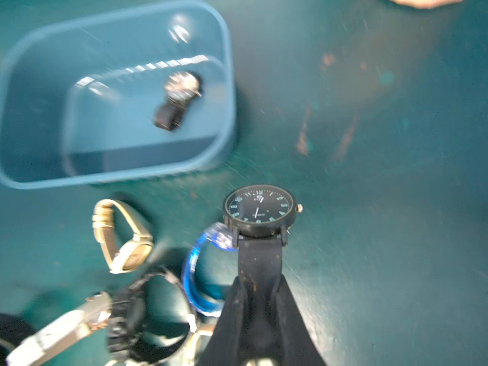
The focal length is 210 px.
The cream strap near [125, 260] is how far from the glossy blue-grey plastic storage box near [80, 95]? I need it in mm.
219 millimeters.
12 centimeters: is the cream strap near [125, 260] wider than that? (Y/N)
N.
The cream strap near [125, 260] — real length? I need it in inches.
3.2 inches.
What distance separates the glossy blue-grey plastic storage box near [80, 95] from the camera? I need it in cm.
27.5 centimeters.
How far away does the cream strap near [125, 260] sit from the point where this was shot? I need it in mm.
203 millimeters.
